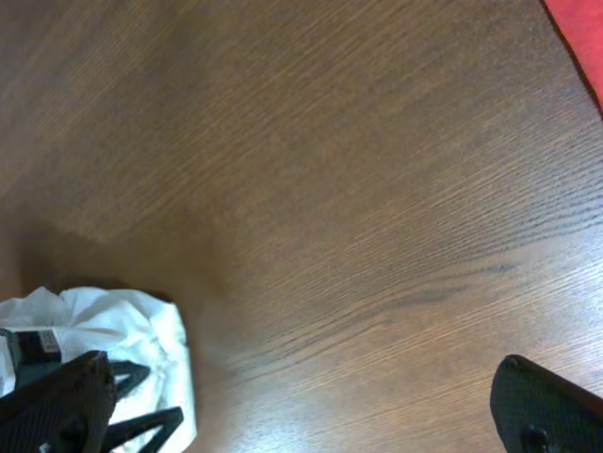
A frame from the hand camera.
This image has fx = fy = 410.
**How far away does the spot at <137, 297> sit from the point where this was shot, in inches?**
approximately 14.2 in

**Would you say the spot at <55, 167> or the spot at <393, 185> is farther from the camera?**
the spot at <55, 167>

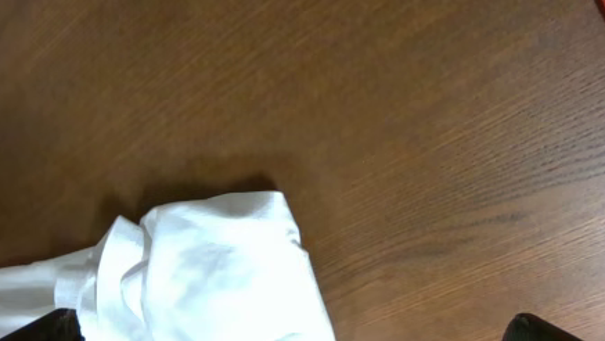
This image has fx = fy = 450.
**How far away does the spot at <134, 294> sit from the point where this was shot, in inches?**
approximately 13.3 in

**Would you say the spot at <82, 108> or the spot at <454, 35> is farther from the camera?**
the spot at <82, 108>

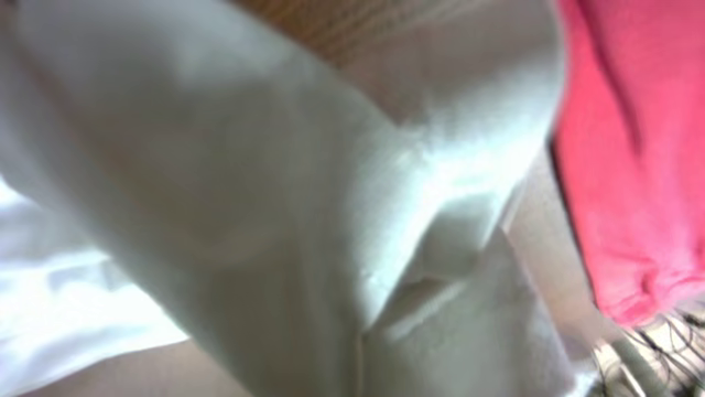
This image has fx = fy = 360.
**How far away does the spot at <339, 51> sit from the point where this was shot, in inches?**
approximately 5.2 in

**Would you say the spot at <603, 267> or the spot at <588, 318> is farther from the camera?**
the spot at <588, 318>

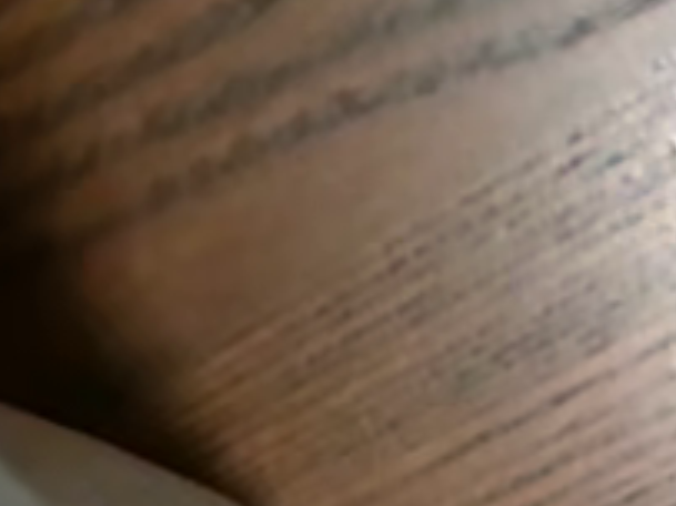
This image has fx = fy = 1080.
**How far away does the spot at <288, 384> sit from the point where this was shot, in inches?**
approximately 3.5 in

